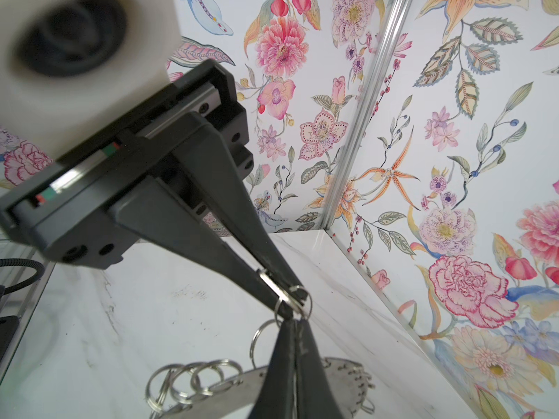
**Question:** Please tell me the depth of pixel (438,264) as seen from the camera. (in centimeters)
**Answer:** Maybe 53.9 centimeters.

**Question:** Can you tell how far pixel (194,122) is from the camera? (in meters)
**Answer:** Close to 0.097 meters.

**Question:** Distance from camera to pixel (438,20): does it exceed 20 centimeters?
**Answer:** yes

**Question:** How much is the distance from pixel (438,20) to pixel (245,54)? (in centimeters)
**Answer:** Roughly 46.5 centimeters.

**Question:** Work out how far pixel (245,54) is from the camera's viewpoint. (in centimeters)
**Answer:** 52.7 centimeters or so.

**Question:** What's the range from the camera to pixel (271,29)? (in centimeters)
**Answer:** About 51.8 centimeters.

